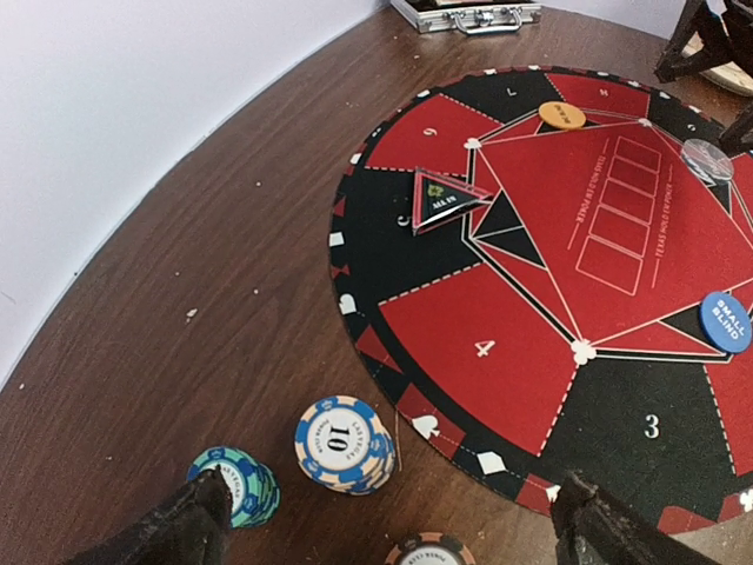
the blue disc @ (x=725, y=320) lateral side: right
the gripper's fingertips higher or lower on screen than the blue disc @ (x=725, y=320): lower
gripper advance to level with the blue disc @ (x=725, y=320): 12.1 cm
